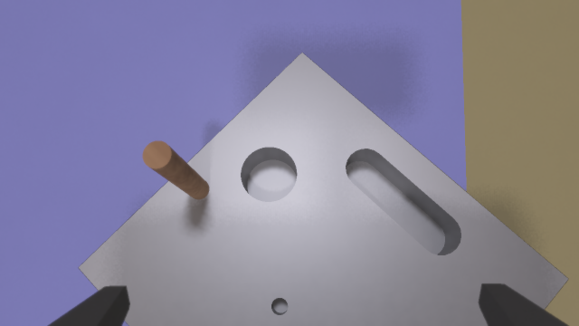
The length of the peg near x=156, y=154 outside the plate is 0.058 meters.
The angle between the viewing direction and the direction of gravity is 15°.
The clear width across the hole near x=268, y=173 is 0.026 meters.
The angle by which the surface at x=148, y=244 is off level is 0°.
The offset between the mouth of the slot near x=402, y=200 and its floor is 0.022 meters.
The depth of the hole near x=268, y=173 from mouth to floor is 0.023 meters.
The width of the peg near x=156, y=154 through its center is 0.009 meters.
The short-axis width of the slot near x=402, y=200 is 0.018 meters.
